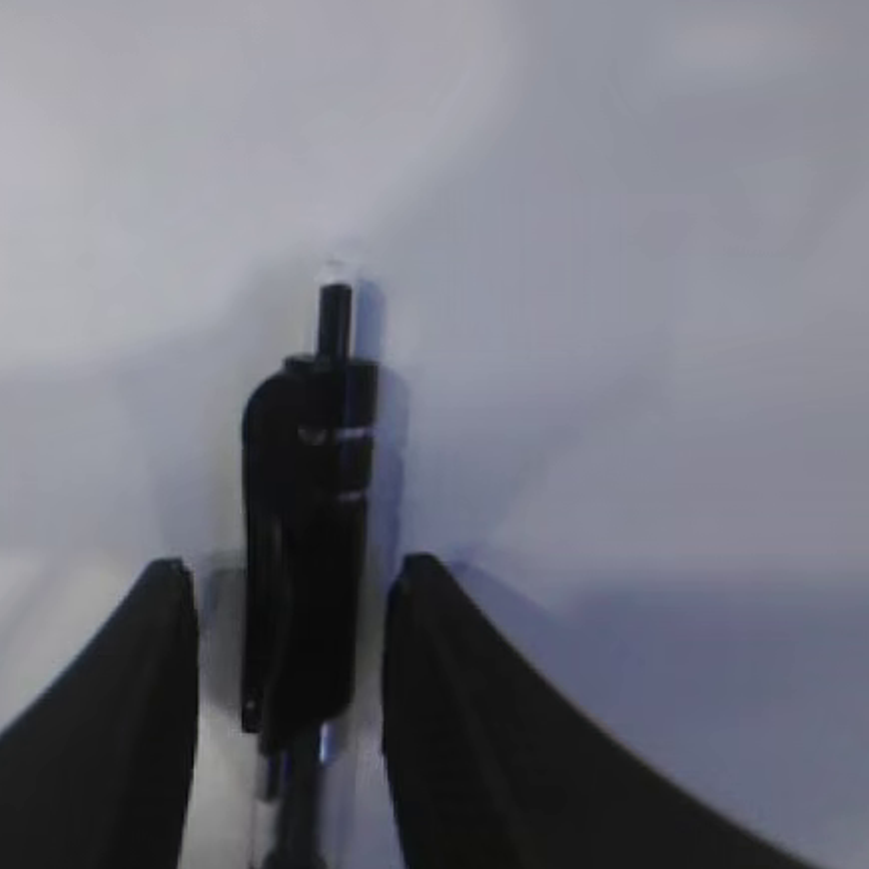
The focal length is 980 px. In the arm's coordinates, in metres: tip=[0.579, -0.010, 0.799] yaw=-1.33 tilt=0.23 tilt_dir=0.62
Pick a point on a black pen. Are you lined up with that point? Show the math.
Black pen: at (302, 538)
Where the gripper would land: (285, 584)
Offset right in the image ≈ 0.002 m
Offset up in the image ≈ 0.008 m
Image right, in the arm's axes = (cos(yaw), sin(yaw)) = (cos(-1.33), sin(-1.33)) = (0.238, -0.971)
Image up, in the arm's axes = (-sin(yaw), cos(yaw)) = (0.971, 0.238)
Move = offset right · image right + offset up · image up = 0.002 · (0.238, -0.971) + 0.008 · (0.971, 0.238) = (0.008, 0.000) m
New position = tip + move = (0.579, -0.010) + (0.008, 0.000) = (0.587, -0.010) m
Distance to move = √(0.008² + 0.000²) = 0.008 m
Lined up (within 0.02 m)? 0.008 < 0.02, so yes
